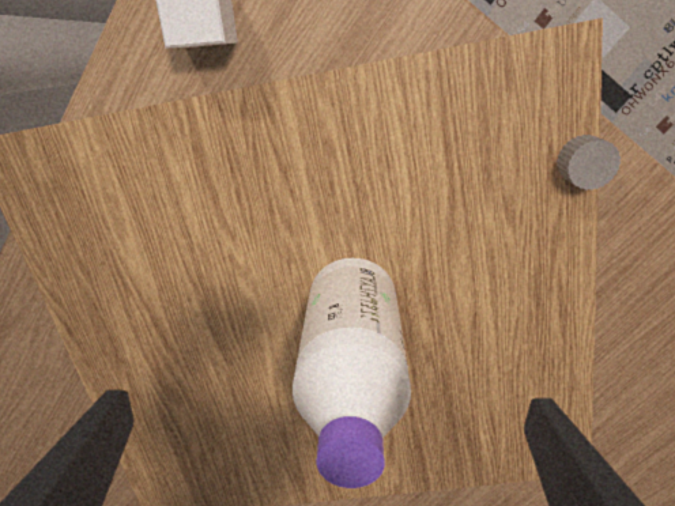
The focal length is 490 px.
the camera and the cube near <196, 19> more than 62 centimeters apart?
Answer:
no
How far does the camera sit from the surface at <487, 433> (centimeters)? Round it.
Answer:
40
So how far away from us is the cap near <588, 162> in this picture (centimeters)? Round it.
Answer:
29
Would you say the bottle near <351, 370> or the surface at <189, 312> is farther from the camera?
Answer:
surface at <189, 312>
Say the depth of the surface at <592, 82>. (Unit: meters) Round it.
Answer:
0.29
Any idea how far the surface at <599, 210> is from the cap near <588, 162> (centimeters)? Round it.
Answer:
5
